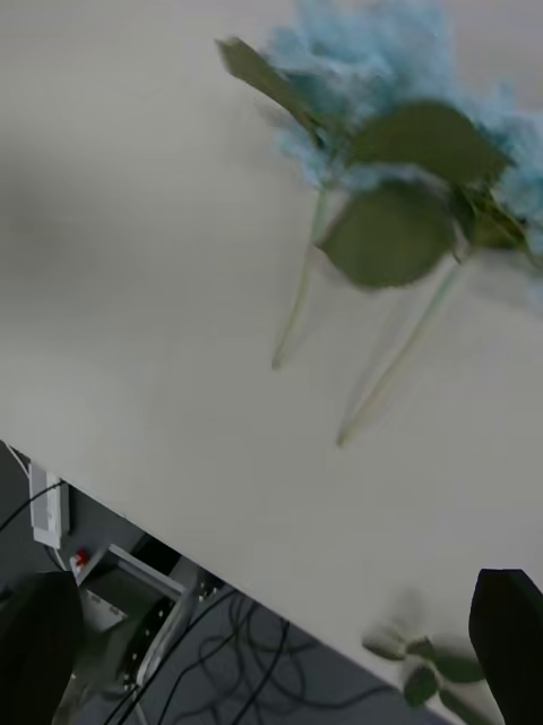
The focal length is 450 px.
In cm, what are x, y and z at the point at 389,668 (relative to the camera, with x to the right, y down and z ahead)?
(12.7, 31.2, 45.0)

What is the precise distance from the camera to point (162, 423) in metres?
0.493

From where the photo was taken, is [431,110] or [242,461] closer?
[431,110]

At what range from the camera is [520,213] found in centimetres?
30.1

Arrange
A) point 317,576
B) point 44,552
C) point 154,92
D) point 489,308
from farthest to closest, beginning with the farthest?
point 44,552, point 317,576, point 154,92, point 489,308

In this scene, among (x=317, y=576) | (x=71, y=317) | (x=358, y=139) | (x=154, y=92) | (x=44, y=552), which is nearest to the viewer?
(x=358, y=139)

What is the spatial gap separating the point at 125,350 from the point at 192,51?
0.298m

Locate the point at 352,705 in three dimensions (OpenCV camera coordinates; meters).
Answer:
(0.267, 1.051, 1.355)

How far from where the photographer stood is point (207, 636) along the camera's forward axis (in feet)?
4.896

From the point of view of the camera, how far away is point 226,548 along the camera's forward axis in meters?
0.495

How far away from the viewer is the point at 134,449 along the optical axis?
515 mm

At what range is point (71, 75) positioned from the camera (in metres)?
0.450

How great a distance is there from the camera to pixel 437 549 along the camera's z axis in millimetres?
409

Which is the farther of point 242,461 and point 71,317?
point 71,317

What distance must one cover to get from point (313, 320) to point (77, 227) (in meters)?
0.283

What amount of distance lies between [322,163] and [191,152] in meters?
0.133

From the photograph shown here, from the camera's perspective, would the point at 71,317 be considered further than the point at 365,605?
Yes

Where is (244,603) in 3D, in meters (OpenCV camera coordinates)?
(-0.067, 0.765, 1.415)

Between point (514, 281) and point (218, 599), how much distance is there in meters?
1.424

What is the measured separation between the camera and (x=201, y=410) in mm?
471

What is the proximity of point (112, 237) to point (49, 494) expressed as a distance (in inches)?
52.15

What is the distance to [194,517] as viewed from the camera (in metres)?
0.503

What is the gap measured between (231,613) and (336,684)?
1.262 ft
